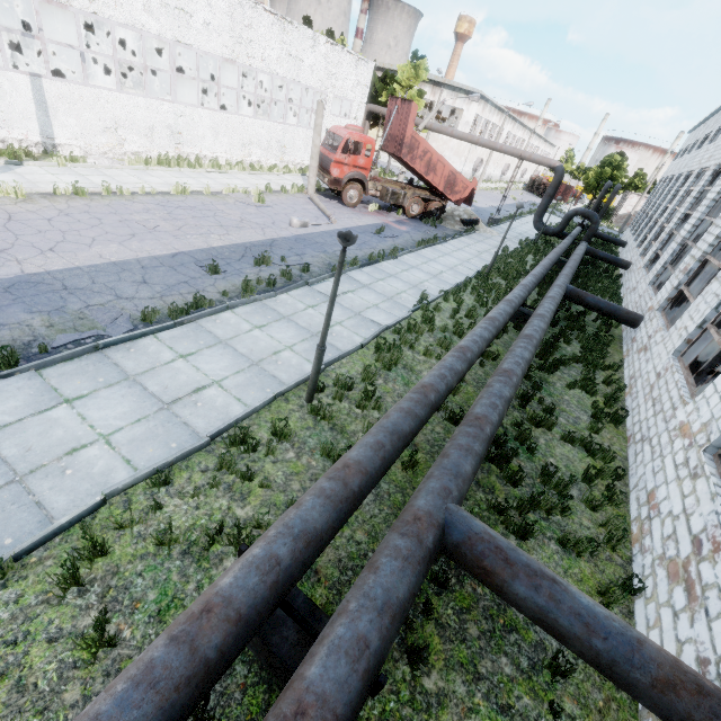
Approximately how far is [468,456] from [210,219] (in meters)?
13.4

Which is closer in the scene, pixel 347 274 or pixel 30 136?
pixel 347 274

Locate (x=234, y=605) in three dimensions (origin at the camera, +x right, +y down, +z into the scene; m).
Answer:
(-1.06, 2.06, 3.03)

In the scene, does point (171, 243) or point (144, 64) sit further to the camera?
point (144, 64)

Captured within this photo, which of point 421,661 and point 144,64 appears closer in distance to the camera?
point 421,661

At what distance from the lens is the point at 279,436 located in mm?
6035

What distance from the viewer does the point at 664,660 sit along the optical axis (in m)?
3.57

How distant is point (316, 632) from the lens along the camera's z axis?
3.49 metres

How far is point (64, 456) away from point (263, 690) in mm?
3951

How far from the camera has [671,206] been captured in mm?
21734

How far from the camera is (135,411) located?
591 centimetres

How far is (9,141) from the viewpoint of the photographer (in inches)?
560

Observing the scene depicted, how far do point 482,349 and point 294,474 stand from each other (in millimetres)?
5123

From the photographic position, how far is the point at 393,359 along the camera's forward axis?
8930mm

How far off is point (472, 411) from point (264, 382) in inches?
159

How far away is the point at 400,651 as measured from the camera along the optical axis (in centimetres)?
416

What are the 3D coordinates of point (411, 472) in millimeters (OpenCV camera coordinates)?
(903, 1974, 6348)

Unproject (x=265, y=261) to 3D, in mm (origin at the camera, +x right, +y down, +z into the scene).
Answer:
(-3105, -3215, 11758)

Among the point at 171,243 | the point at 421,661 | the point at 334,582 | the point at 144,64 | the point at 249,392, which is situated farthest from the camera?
the point at 144,64

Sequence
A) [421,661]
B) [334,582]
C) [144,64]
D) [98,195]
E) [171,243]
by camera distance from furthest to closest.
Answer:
[144,64], [98,195], [171,243], [334,582], [421,661]

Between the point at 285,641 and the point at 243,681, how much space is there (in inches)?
25.1

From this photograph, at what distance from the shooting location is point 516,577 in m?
3.96

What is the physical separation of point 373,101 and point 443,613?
137 feet
